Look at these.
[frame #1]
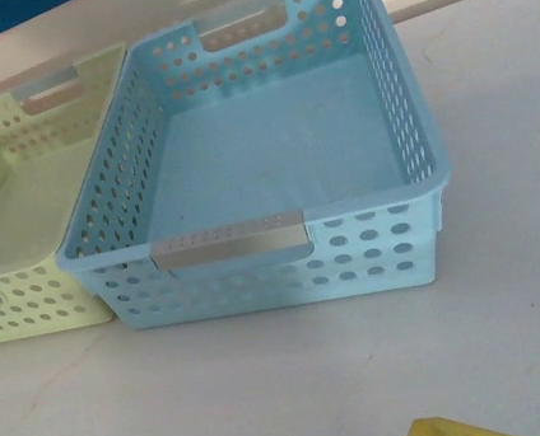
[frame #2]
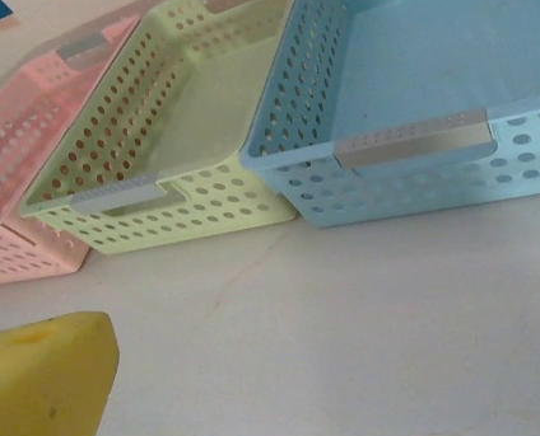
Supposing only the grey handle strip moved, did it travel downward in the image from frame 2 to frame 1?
Yes.
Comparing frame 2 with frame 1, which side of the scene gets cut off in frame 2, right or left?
Right.
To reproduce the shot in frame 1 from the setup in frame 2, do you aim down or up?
Up.
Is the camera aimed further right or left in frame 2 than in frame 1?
Left.
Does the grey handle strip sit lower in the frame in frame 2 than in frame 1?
No.
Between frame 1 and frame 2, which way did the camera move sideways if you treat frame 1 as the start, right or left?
Left.
